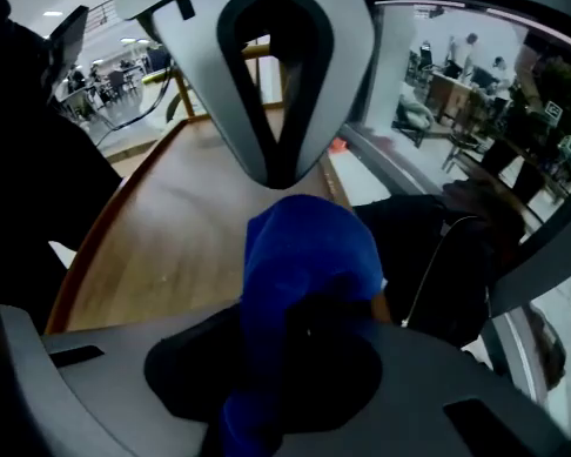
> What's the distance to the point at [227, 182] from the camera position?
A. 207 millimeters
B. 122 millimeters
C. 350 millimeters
A
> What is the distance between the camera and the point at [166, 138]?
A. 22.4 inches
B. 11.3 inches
B
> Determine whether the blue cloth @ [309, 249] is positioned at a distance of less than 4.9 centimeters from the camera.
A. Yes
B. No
B
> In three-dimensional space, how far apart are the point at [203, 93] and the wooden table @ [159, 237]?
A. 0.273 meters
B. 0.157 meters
B
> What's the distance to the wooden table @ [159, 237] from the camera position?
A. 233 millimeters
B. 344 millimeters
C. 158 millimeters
C
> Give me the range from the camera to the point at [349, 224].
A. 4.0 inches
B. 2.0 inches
A
